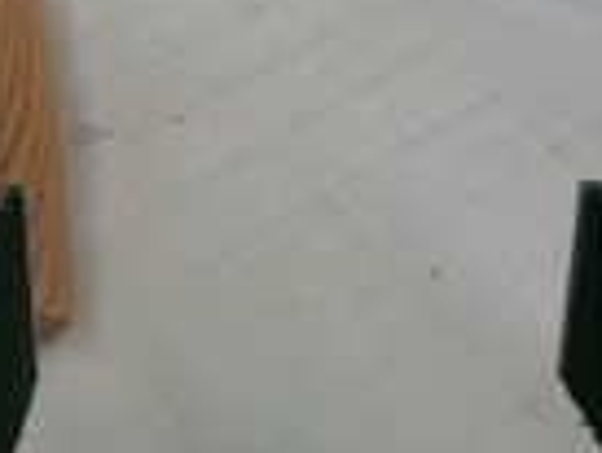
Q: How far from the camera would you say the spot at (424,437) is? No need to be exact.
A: Close to 7 in.
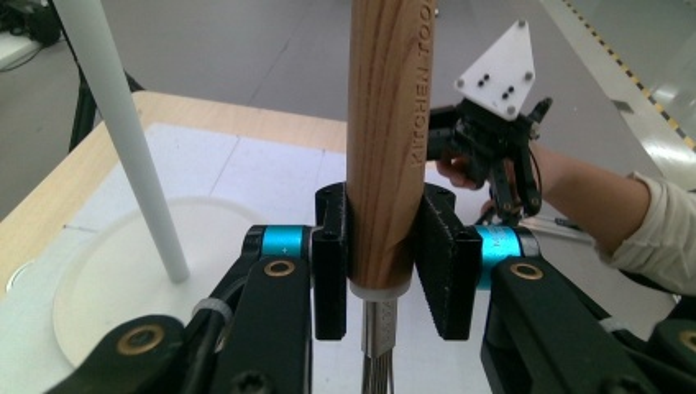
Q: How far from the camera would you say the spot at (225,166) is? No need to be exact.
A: Close to 19 in.
